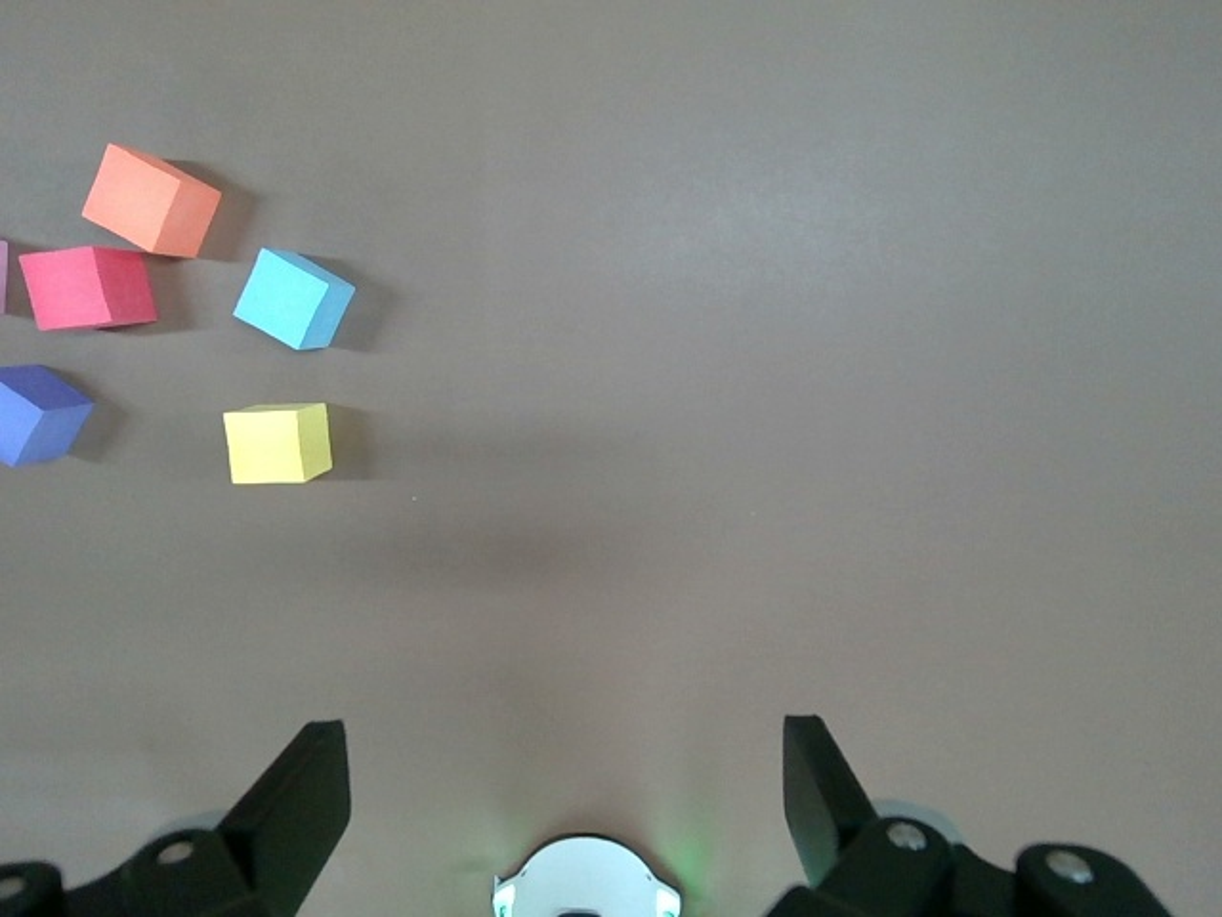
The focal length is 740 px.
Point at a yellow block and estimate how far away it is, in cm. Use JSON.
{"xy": [277, 440], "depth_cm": 60.0}
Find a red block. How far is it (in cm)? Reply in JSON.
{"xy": [83, 287], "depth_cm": 57.9}
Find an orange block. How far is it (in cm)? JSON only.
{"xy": [155, 205], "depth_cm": 56.9}
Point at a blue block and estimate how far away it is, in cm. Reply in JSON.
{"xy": [294, 300], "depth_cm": 57.8}
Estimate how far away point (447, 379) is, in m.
0.650
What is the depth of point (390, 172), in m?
0.617
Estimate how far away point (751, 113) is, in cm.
59.9
